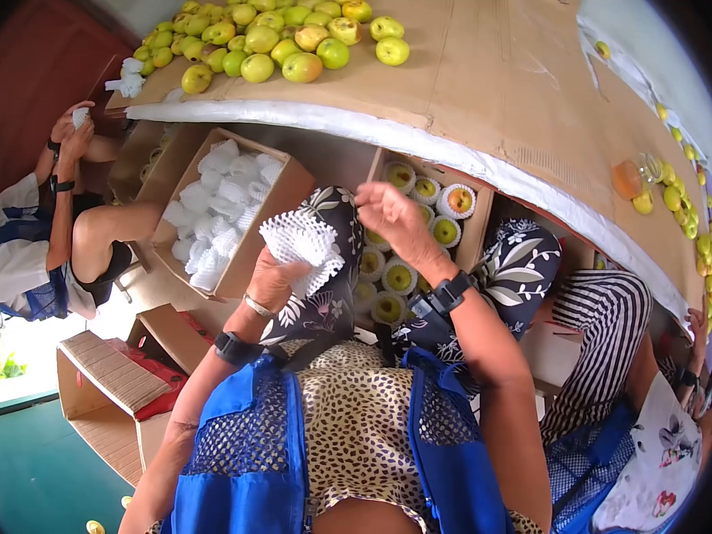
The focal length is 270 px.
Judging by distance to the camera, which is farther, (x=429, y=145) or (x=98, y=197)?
(x=98, y=197)

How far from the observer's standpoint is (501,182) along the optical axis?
371mm

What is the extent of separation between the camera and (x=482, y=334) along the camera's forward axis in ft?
1.001

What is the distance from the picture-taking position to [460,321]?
1.087 ft

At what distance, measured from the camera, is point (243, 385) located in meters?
0.231

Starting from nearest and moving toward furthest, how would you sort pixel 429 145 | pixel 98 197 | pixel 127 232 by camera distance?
pixel 429 145
pixel 127 232
pixel 98 197

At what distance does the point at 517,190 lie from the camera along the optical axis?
368 millimetres

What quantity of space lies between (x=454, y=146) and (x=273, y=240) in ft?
1.003

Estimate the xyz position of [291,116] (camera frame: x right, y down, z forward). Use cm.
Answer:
(-10.6, -26.2, 41.3)

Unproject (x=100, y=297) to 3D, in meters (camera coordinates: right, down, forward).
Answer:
(-0.800, 0.090, 0.572)

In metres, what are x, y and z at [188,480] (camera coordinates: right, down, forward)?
(-0.127, 0.167, 0.132)

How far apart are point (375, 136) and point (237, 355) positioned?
1.257 feet

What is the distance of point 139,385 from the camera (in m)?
0.395

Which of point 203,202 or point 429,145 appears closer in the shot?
point 429,145

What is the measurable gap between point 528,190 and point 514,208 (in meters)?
0.418

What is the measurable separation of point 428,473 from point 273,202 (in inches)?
23.11

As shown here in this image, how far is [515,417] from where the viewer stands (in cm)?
22.2

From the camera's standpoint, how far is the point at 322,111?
0.405 m

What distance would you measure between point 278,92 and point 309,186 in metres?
0.297

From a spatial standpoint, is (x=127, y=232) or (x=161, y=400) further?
(x=127, y=232)

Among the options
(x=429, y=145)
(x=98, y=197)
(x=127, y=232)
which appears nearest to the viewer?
(x=429, y=145)

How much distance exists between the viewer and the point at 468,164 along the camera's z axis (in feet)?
1.233

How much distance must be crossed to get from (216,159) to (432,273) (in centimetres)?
62.5
